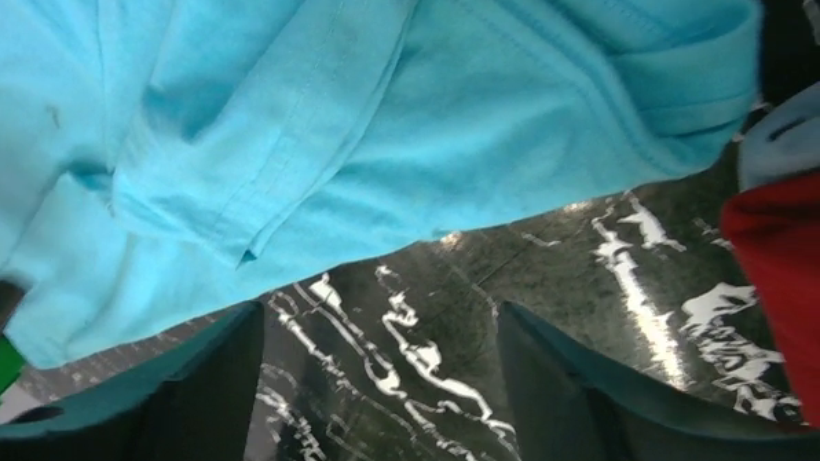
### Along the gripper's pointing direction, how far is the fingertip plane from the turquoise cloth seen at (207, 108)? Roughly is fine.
approximately 3 in

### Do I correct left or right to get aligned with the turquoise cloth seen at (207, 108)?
left

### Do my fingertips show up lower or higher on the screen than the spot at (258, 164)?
lower

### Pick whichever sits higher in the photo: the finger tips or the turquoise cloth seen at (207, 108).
the turquoise cloth seen at (207, 108)

